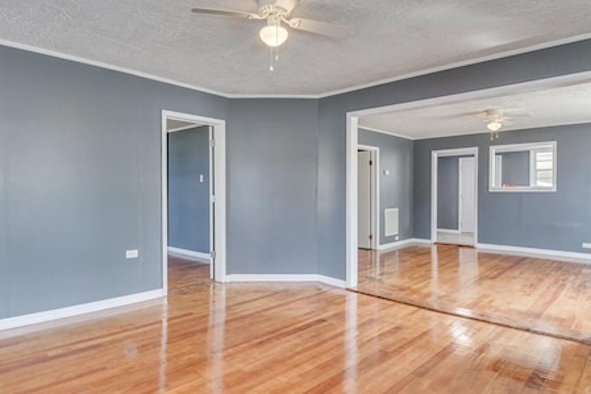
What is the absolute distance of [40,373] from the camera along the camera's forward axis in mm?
2669

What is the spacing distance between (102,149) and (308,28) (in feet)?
8.89

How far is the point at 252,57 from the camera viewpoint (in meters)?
3.71

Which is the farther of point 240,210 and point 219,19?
point 240,210

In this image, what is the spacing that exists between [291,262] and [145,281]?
1.93 m

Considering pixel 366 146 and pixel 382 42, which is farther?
pixel 366 146

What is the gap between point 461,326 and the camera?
3628 millimetres

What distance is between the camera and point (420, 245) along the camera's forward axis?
28.3 feet

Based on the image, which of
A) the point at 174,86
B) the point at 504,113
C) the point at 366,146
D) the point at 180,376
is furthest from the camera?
the point at 366,146

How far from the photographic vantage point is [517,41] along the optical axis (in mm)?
3286

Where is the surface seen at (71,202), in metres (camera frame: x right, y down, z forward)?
(-2.29, 0.05, 3.84)

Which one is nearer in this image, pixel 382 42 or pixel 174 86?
pixel 382 42

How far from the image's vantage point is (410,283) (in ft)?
17.0

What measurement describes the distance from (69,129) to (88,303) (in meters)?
1.81

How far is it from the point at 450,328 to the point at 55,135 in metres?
4.26

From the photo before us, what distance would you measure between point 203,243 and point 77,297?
117 inches

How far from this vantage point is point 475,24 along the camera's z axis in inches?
116

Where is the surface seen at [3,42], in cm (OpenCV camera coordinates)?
(-265, -140, 336)

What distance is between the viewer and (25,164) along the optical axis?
11.6 feet

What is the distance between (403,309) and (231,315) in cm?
185

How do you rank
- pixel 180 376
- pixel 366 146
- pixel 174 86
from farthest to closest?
pixel 366 146 → pixel 174 86 → pixel 180 376

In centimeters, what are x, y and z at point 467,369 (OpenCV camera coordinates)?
(124, 124, 276)

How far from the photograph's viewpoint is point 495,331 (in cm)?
350
